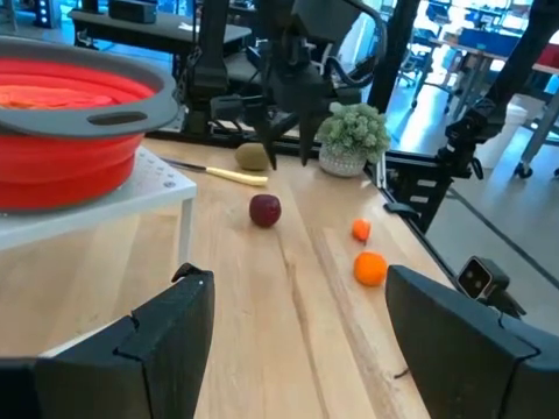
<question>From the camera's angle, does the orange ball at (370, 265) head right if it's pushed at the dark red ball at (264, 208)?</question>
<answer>No.</answer>
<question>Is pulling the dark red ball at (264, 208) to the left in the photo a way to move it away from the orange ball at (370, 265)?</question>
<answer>Yes.</answer>
